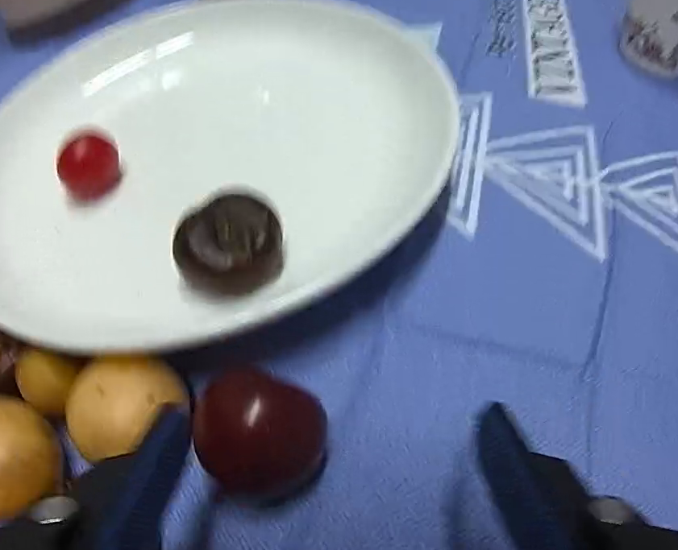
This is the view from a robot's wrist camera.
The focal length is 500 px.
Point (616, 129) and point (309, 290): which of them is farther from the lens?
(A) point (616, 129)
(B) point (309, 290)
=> (A)
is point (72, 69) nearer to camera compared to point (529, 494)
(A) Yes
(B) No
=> (B)
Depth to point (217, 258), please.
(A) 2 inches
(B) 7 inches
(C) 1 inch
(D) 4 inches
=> (B)
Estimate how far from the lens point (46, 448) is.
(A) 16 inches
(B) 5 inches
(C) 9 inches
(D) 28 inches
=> (B)
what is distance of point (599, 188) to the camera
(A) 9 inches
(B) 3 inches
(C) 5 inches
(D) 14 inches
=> (A)
